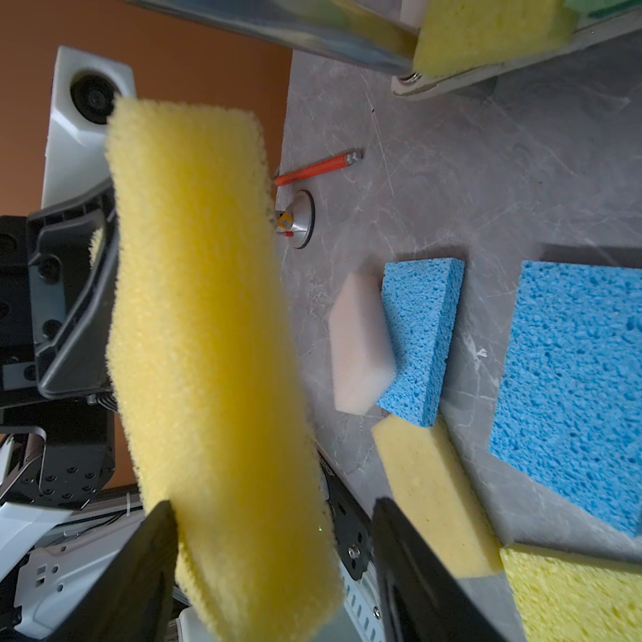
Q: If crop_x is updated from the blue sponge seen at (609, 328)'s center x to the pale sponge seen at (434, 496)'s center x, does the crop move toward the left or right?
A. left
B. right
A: A.
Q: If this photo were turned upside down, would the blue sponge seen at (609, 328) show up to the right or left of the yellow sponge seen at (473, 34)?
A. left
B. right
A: A.
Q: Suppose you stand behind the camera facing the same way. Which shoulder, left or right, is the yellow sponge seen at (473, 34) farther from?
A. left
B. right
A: A.
